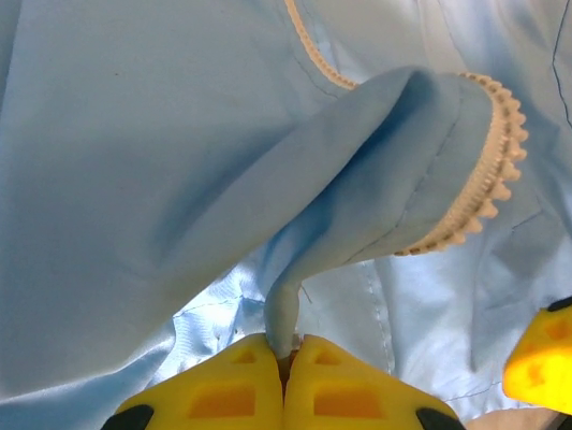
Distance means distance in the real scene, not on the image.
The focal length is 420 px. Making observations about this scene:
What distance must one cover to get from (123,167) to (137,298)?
36 millimetres

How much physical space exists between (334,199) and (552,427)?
28.5cm

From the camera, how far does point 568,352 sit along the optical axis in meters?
0.16

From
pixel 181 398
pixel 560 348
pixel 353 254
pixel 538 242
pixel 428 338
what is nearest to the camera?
pixel 181 398

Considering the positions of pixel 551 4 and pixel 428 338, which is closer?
pixel 428 338

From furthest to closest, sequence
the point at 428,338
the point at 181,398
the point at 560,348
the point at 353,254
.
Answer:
the point at 428,338
the point at 560,348
the point at 353,254
the point at 181,398

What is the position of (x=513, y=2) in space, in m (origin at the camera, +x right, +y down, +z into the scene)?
(0.145, -0.135, 0.266)

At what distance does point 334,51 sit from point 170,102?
7.9cm

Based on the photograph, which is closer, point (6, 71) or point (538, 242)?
point (6, 71)

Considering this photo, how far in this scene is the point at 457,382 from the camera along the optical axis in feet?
0.67

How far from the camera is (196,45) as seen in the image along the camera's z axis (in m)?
0.14

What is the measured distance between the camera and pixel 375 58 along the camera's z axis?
0.19 meters

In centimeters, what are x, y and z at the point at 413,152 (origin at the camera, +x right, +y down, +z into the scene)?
(3.5, -1.7, 11.6)

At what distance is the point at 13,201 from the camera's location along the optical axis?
0.333 ft

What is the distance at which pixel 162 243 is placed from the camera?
4.47 inches

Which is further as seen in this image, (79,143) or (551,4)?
(551,4)

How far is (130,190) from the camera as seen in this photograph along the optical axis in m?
0.12

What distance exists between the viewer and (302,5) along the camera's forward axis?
0.548ft

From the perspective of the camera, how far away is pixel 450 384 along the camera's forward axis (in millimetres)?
203

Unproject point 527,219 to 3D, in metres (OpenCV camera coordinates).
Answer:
(0.140, 0.003, 0.245)

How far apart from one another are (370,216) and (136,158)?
0.07 m

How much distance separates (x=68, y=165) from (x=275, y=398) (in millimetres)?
81

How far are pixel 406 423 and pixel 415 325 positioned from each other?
0.13m
